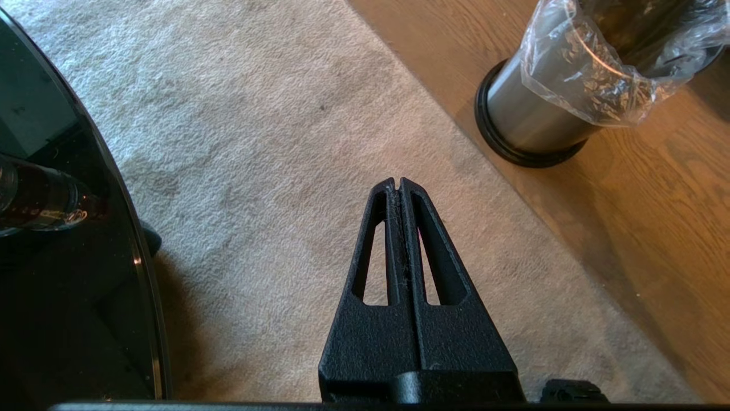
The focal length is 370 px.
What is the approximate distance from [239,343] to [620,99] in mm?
668

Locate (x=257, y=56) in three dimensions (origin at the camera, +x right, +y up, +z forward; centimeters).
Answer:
(-21.4, 31.8, 74.8)

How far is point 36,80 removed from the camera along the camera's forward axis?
27.4cm

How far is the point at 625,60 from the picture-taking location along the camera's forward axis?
0.524m

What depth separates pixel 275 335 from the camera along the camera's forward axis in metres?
0.659

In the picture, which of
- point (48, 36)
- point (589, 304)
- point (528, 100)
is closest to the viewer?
point (528, 100)

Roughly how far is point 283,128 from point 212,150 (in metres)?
0.142

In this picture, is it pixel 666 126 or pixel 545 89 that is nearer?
pixel 545 89

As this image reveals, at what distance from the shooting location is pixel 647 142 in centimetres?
73.0

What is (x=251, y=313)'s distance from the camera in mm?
664

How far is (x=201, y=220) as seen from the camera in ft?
2.263

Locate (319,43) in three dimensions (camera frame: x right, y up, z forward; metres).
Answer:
(-0.091, 0.347, 0.755)

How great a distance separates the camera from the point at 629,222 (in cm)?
70.4

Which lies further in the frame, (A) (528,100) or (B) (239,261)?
(B) (239,261)

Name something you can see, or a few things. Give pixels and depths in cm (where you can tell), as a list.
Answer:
- round black glass tabletop (69,257)
- trash bin (536,109): 57.8 cm

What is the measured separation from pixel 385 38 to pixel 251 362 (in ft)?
2.220

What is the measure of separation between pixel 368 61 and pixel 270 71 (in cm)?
19.8

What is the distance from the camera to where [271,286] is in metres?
0.672
